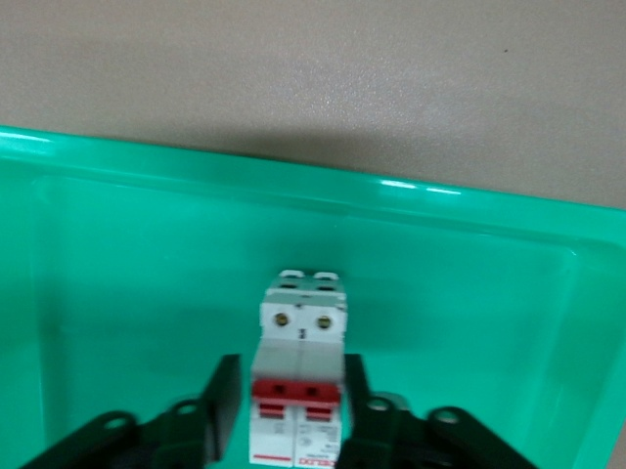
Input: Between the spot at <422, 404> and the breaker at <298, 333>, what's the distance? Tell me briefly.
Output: About 10.6cm apart.
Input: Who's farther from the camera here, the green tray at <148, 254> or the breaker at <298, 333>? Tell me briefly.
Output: Looks like the green tray.
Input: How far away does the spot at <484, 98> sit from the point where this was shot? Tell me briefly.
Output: Looks like 17.3cm.
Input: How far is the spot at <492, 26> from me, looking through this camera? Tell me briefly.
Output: About 16.5cm from the camera.
